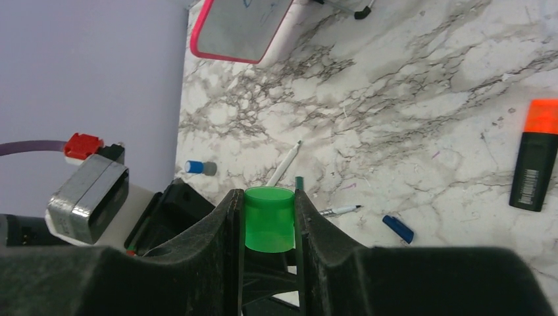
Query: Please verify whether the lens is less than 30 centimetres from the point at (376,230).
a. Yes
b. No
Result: b
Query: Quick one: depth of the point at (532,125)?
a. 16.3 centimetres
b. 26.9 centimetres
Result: b
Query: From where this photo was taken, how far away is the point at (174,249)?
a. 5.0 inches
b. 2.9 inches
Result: b
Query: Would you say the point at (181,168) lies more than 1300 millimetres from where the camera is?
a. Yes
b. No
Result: b
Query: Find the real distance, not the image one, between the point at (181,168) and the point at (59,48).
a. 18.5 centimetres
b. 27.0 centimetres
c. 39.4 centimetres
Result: c
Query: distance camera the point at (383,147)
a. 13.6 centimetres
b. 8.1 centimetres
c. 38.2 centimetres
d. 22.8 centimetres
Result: c
